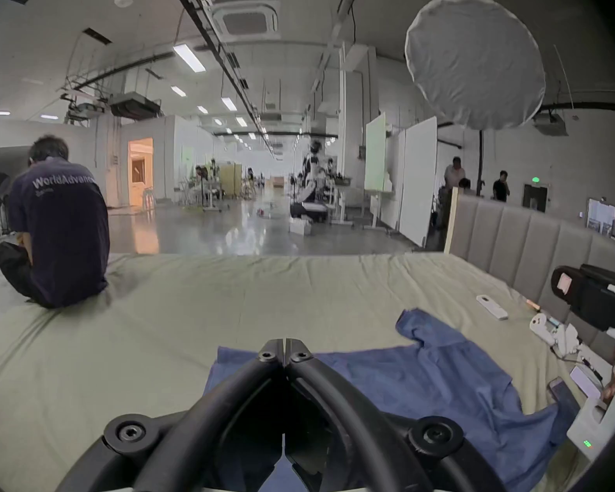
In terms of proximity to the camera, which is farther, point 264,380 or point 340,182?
point 340,182

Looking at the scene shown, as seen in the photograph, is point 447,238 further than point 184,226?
No

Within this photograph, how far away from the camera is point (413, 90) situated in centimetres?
588.5

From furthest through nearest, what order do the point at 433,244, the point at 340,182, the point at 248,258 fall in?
the point at 340,182 → the point at 433,244 → the point at 248,258

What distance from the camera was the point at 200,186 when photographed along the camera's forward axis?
5.75 metres

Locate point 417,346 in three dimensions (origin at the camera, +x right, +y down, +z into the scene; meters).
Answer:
(0.262, 0.232, 0.450)

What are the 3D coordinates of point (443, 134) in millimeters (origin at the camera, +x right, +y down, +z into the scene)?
(5845, -4611, 7529)

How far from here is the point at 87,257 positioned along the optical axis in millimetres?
478

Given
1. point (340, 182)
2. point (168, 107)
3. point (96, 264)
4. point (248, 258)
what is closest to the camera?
point (96, 264)

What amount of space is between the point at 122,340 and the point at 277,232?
10.197ft

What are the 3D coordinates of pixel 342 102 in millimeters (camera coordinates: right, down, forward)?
(1078, -4044, 5439)

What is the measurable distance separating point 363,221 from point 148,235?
13.486 feet

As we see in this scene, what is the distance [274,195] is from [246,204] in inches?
47.57

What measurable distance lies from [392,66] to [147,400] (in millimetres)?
8598

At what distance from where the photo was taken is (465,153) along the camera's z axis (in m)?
7.01

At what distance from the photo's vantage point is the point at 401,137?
130.54 inches

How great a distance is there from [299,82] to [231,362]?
806.1 centimetres

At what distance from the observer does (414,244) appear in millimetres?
3164

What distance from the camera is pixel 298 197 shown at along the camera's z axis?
418.1cm

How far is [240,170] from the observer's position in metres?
6.69

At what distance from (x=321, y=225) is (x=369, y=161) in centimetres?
173.5

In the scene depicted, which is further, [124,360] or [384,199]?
[384,199]

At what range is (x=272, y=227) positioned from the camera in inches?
146.85
